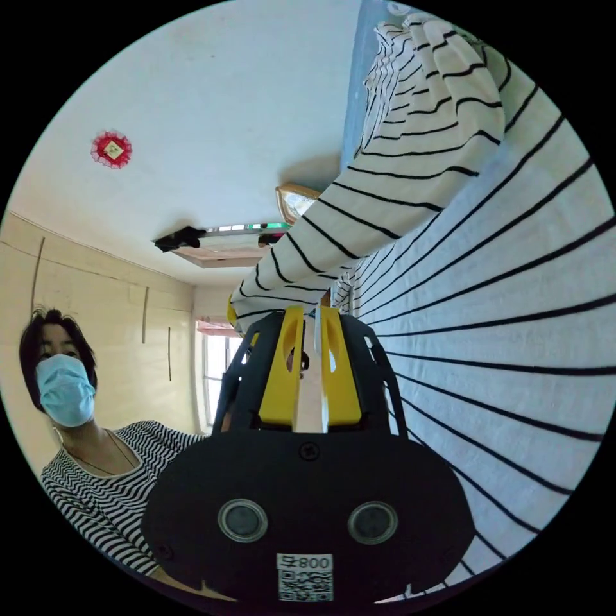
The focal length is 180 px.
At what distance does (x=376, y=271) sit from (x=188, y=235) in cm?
205.6

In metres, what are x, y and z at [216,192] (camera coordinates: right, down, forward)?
(-0.767, -0.984, 1.150)

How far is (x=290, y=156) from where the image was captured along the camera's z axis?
33.84 inches

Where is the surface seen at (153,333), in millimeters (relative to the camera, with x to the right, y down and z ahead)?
(-3508, 425, 3106)

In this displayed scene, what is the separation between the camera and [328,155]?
840 mm

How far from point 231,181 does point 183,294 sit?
4255 mm

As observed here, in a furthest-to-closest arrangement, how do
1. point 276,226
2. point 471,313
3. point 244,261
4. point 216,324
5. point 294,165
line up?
point 216,324
point 244,261
point 276,226
point 294,165
point 471,313

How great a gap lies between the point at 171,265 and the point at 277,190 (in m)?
3.010

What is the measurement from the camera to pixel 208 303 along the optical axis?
453.5cm

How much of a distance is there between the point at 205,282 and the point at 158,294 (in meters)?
1.252

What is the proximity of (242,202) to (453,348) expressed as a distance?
1713 mm

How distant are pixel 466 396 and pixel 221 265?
12.151ft

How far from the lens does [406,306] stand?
0.319 meters

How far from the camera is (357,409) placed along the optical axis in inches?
2.48

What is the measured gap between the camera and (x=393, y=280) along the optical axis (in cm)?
38.3

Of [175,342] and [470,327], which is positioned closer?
[470,327]

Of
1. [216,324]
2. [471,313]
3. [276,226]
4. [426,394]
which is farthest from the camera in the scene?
[216,324]

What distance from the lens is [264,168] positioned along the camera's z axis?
95.7 centimetres

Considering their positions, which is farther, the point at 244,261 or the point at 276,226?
the point at 244,261

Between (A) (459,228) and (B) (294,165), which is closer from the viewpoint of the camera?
(A) (459,228)

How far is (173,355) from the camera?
3.720 meters

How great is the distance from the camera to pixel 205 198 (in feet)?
3.911

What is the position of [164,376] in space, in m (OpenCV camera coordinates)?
(-3.470, 1.449, 3.297)
